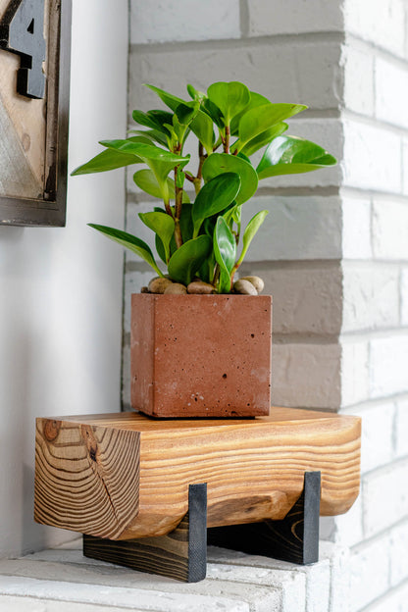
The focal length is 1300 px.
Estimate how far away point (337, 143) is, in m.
1.240
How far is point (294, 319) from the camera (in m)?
1.247
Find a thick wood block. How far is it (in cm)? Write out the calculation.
Location: (188, 452)
Endpoints: (35, 479), (359, 458)
Size in the image = √((359 − 35)² + (479 − 458)²) = 325 px
Physical size ≈ 26.7 cm
Distance from the camera = focal length × physical size ÷ size in the image = 1300 × 26.7 ÷ 325 = 106.8 cm
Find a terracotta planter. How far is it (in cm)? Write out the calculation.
Location: (201, 355)
Endpoints: (131, 352), (270, 357)
Size in the image = √((270 − 131)² + (357 − 352)²) = 139 px
Physical size ≈ 11.7 cm
Distance from the camera = focal length × physical size ÷ size in the image = 1300 × 11.7 ÷ 139 = 109.4 cm
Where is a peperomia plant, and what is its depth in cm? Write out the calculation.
Location: (212, 181)
Endpoints: (145, 260), (261, 95)
Size in the image = √((261 − 145)² + (260 − 95)²) = 202 px
Physical size ≈ 17.3 cm
Distance from the camera = focal length × physical size ÷ size in the image = 1300 × 17.3 ÷ 202 = 111.3 cm
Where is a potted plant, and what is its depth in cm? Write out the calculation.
Location: (202, 246)
Endpoints: (193, 414), (214, 84)
Size in the image = √((214 − 193)² + (414 − 84)²) = 331 px
Physical size ≈ 28.0 cm
Distance from the camera = focal length × physical size ÷ size in the image = 1300 × 28.0 ÷ 331 = 110.0 cm
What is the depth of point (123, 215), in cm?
131.6
